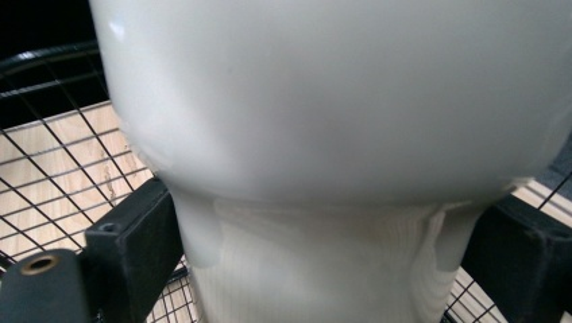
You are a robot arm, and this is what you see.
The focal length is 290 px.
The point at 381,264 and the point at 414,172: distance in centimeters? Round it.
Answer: About 2 cm, straight-line.
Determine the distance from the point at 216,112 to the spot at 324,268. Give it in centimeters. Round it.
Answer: Straight line: 4 cm.
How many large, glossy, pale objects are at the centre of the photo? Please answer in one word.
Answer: One
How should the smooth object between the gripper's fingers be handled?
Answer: It should be held with a steady, gentle grip, as its glossy surface may be slippery.
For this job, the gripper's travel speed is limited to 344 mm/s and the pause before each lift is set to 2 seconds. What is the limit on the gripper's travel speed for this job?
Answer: The gripper's travel speed is limited to 344 mm/s.
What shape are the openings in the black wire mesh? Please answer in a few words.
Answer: Roughly rectangular, forming a grid.
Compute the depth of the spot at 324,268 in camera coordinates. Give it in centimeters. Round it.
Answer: Its depth is about 6 cm.
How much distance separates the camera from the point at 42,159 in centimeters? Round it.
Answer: Somewhere near 31 cm.
